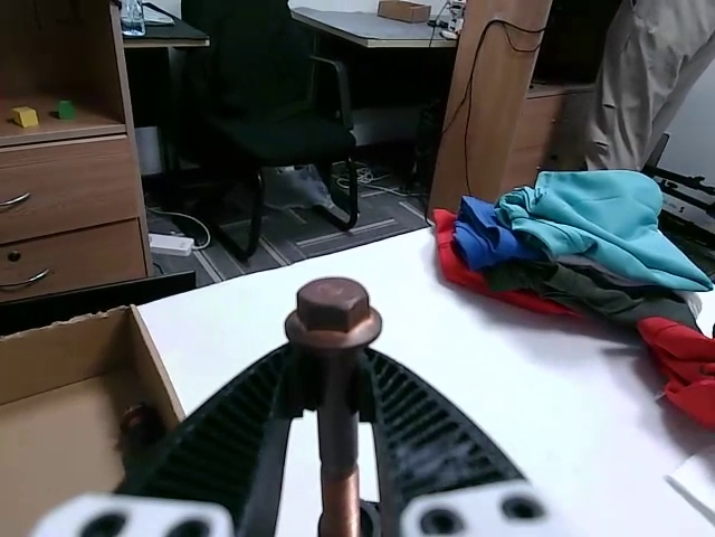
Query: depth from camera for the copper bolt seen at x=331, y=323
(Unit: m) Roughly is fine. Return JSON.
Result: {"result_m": 0.12}
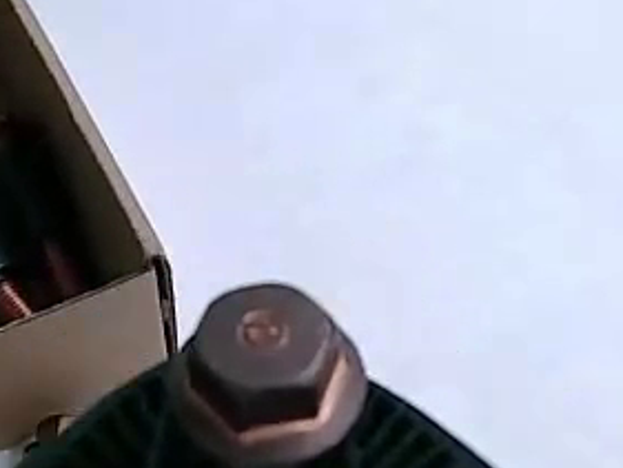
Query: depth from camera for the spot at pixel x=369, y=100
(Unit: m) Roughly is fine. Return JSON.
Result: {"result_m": 0.36}
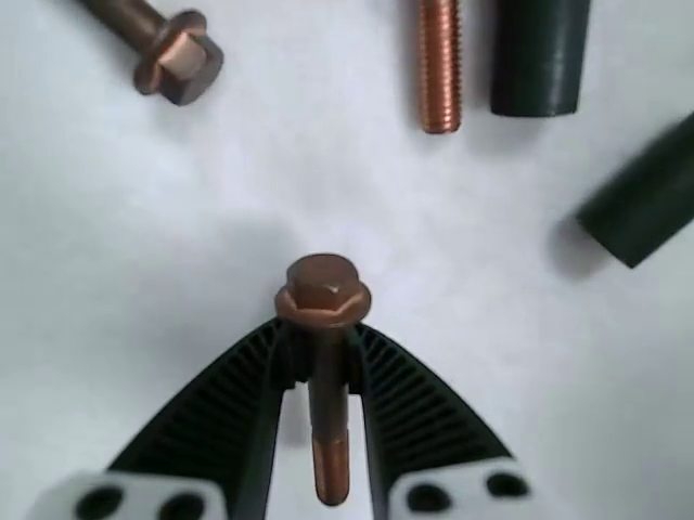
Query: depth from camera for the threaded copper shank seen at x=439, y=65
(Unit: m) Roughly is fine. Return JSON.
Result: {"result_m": 0.11}
